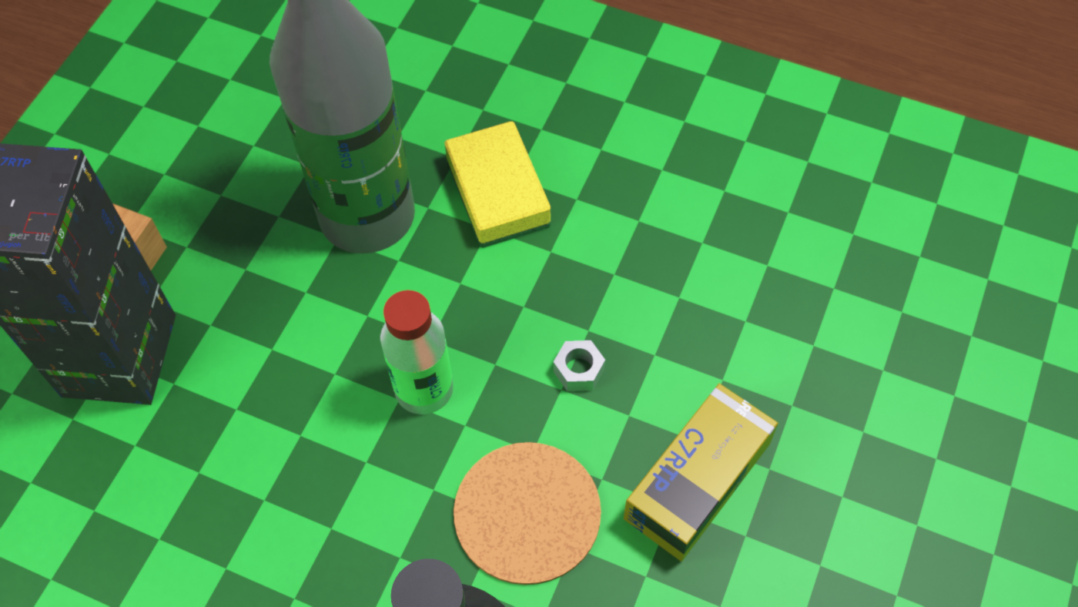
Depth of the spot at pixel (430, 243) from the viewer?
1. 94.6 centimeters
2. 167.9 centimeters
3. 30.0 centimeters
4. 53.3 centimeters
1. 94.6 centimeters
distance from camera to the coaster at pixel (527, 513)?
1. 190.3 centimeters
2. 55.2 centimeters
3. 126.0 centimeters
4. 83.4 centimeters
4. 83.4 centimeters
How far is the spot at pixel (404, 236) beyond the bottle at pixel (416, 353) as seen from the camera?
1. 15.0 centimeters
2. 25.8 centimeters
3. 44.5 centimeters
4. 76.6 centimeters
1. 15.0 centimeters
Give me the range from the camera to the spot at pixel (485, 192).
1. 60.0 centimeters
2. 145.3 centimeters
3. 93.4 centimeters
3. 93.4 centimeters
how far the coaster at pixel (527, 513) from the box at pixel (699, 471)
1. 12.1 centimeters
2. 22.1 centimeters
1. 12.1 centimeters
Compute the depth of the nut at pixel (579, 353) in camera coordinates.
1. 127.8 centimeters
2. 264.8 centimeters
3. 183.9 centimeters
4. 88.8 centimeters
4. 88.8 centimeters
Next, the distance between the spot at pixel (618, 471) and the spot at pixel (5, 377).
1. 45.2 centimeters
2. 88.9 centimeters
1. 45.2 centimeters
